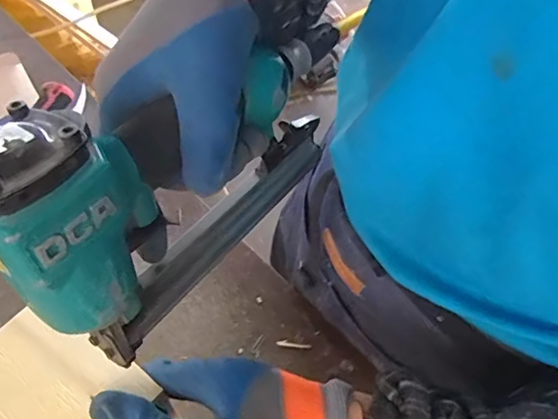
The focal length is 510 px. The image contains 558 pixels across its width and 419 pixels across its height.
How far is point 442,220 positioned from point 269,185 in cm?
12.4

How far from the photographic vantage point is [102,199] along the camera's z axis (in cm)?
21.4

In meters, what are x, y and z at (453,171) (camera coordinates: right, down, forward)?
(0.096, -0.020, 0.283)

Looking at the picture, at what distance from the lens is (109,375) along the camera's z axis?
32.3 centimetres

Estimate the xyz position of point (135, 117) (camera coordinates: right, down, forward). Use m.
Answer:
(-0.074, -0.047, 0.261)

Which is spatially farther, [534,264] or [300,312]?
[300,312]

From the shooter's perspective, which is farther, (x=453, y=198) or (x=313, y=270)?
(x=313, y=270)

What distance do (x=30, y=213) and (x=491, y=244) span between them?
9.10 inches

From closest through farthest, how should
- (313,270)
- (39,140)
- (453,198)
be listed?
(39,140)
(453,198)
(313,270)

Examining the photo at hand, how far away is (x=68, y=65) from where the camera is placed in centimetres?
177.1

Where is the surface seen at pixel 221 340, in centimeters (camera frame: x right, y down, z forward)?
(-6.3, 14.5, 55.0)

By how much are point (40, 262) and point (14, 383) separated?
170 mm

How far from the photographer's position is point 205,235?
0.326 metres

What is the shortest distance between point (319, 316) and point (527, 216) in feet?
1.162

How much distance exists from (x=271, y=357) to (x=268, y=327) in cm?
3.5

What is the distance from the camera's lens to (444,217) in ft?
0.994

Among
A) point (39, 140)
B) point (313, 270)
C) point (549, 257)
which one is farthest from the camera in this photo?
point (313, 270)

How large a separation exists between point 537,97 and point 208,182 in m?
0.156

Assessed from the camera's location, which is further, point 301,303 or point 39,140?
point 301,303

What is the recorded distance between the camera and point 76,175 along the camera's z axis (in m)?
0.202

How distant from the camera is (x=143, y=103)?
0.263 metres

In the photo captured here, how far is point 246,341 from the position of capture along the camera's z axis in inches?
21.67

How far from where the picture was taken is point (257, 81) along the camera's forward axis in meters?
0.296
